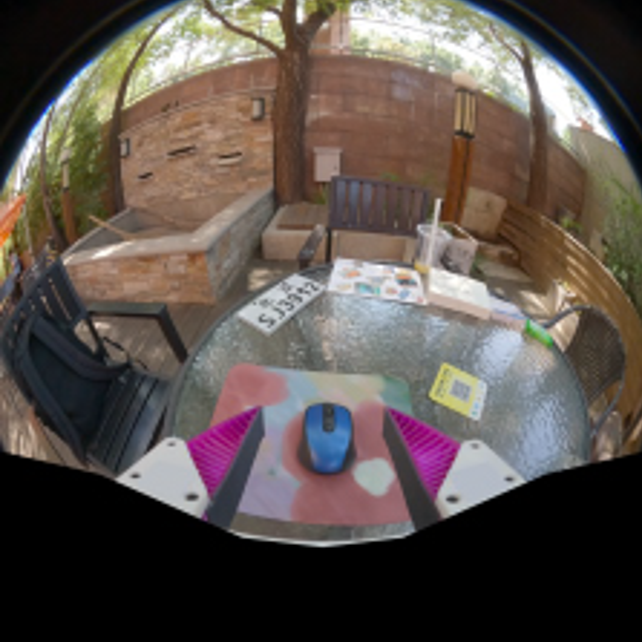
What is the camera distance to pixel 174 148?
2.290m

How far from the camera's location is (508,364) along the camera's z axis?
0.364 metres

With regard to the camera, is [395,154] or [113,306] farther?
[395,154]

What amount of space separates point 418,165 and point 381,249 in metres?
1.641

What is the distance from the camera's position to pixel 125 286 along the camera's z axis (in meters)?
1.572

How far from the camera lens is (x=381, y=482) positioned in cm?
23.1

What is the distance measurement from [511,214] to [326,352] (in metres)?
3.720

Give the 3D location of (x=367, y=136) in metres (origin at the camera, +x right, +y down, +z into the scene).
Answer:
(0.574, -2.309, 2.493)

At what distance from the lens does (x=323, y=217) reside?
2369 mm

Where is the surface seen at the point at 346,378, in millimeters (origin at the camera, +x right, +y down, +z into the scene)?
(36, 80, 346)

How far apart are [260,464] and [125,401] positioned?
0.650m

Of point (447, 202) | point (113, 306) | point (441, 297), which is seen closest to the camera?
point (441, 297)

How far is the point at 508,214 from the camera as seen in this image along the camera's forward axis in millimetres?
2564

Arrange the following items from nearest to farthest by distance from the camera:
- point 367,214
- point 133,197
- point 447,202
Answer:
1. point 367,214
2. point 447,202
3. point 133,197

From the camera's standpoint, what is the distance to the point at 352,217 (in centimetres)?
112.3

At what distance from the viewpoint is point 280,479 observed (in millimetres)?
232

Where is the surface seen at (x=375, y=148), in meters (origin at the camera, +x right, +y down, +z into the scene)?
(0.691, -2.190, 2.589)

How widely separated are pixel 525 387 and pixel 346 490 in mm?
353

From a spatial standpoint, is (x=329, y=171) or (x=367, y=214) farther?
(x=329, y=171)

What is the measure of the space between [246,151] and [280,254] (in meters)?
1.611

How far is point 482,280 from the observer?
6.957 feet

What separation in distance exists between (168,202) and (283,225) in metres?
2.111

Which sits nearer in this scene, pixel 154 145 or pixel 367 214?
pixel 367 214
